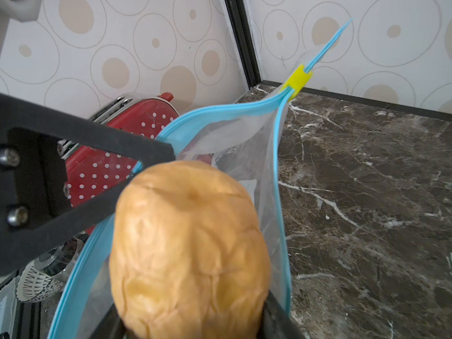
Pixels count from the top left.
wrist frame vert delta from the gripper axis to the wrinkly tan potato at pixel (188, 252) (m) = up: 0.04
